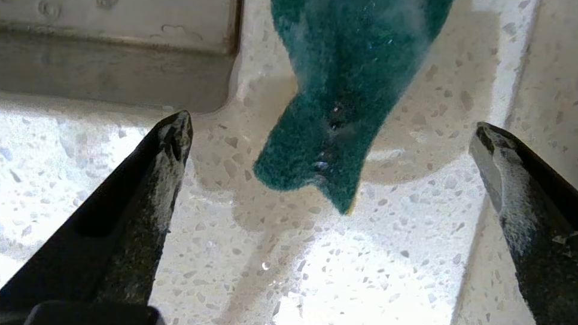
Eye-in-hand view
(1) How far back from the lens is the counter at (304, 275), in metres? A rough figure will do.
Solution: Roughly 0.16 m.
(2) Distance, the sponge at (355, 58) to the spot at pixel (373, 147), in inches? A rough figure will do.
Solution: Roughly 2 in.
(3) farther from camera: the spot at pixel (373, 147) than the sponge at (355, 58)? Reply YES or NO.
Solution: YES.
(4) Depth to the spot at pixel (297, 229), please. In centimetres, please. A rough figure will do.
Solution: Roughly 15 cm.
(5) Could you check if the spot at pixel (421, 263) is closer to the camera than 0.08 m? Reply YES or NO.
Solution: NO.
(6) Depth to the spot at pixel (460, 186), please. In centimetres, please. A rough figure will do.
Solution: Roughly 15 cm.
